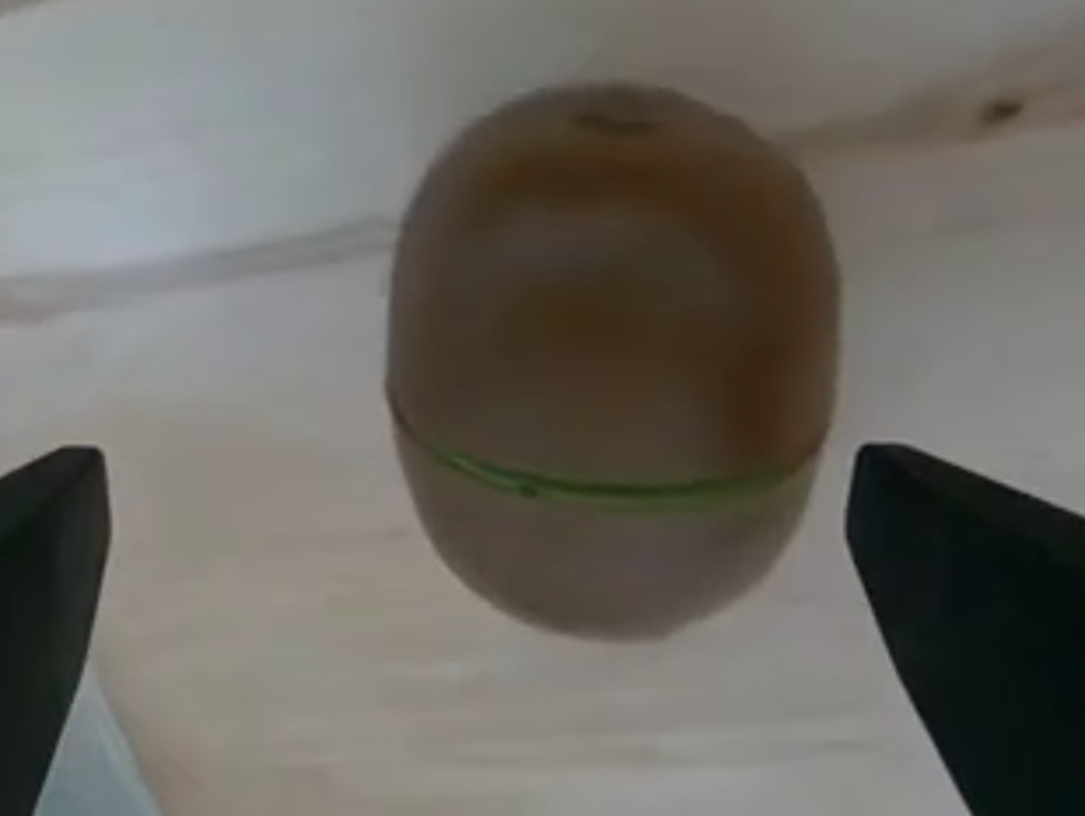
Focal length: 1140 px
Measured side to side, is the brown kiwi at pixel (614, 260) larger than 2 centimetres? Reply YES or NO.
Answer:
YES
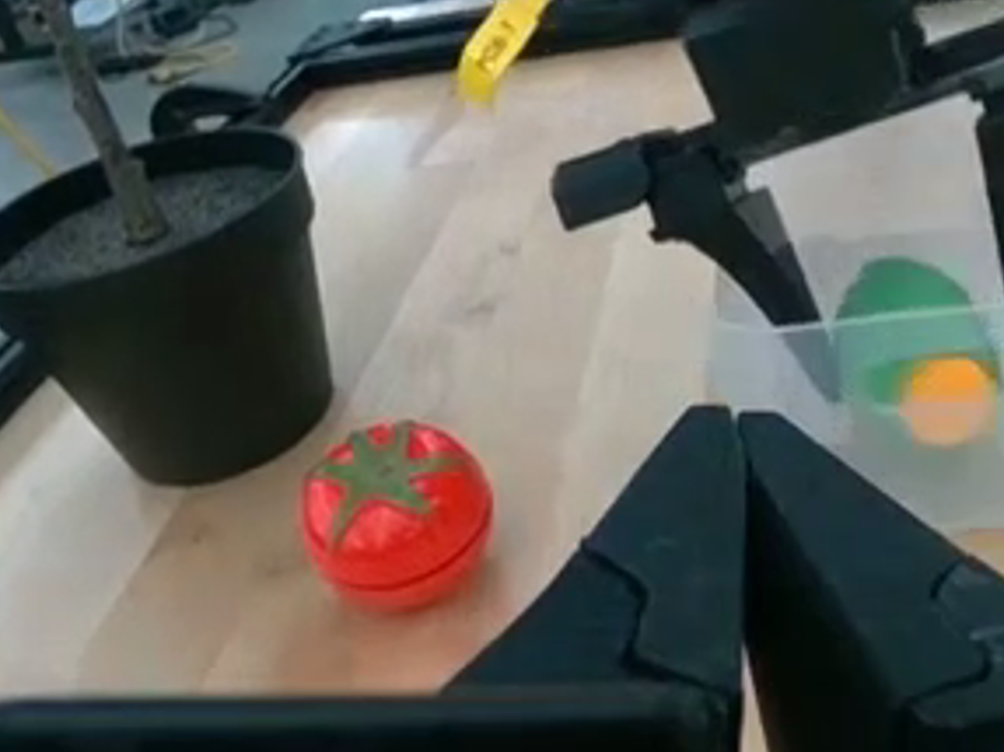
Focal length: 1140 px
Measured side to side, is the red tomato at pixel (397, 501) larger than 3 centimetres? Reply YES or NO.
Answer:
YES
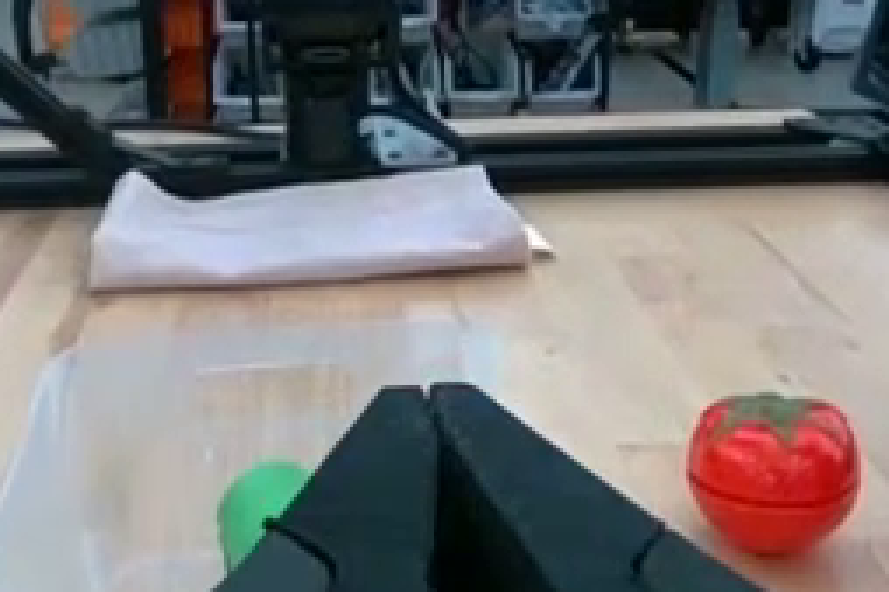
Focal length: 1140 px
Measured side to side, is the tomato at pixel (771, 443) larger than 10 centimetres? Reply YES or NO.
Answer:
NO
